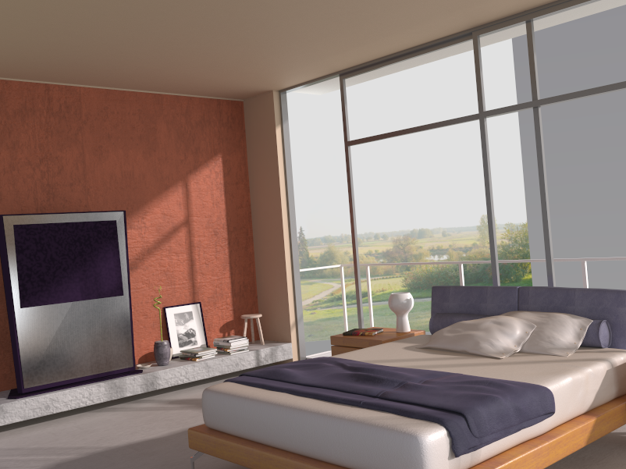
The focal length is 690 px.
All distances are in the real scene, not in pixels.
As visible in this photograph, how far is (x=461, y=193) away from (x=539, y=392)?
21.9 metres

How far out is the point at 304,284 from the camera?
24.8 meters

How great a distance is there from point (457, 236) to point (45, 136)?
1995 cm

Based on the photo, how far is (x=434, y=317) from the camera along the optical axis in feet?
18.6

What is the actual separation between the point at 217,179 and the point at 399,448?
532 centimetres

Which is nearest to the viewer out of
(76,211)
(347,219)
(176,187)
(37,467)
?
(37,467)

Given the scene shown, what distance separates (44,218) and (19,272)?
538mm

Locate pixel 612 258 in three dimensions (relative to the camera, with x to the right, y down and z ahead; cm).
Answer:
(258, 21, 594)

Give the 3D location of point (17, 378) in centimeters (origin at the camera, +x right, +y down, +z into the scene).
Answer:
(-254, 123, 602)

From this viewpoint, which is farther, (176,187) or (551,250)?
(176,187)

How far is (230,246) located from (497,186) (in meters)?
18.7

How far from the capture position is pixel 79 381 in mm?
6387

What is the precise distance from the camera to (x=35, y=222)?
6.23 metres

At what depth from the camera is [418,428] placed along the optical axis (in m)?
3.17

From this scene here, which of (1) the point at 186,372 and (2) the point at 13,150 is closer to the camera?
(2) the point at 13,150

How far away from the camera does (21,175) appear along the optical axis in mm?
6549

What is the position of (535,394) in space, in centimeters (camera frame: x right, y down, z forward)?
(117, 84, 365)

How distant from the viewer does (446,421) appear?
3211mm

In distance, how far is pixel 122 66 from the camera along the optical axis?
638 cm

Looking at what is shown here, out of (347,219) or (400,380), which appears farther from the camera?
(347,219)

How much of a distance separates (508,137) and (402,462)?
76.8 feet

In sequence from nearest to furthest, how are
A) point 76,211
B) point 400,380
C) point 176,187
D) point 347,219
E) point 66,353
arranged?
point 400,380 < point 66,353 < point 76,211 < point 176,187 < point 347,219

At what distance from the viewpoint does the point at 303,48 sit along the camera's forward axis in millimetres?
6214
